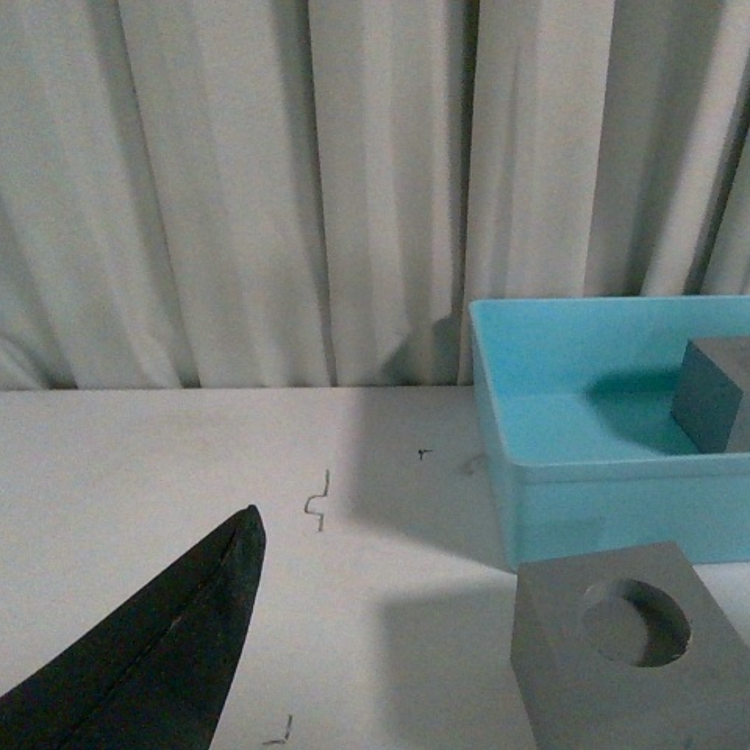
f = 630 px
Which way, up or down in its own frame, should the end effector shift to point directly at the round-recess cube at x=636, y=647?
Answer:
down
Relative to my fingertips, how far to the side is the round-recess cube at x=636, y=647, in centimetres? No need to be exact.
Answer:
8 centimetres right
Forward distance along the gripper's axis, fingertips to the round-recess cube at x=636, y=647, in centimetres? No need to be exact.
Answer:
12 centimetres
